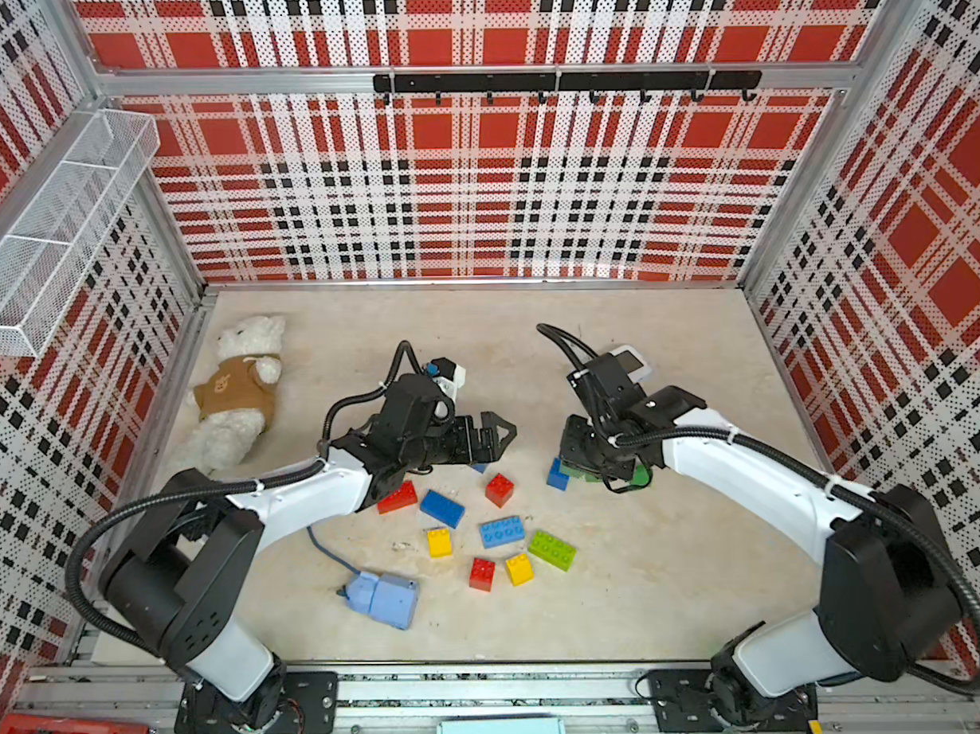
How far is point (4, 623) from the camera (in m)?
0.736
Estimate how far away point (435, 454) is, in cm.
76.0
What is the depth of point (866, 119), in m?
0.933
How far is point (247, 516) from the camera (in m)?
0.476
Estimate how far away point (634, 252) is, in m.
1.237
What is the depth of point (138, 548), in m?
0.468
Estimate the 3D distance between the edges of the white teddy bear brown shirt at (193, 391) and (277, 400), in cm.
16.1
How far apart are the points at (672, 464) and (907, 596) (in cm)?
20.5
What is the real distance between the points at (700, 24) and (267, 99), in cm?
68.2
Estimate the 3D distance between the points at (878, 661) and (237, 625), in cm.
54.2
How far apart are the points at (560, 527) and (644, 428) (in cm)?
35.9
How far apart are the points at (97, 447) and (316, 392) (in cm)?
35.9
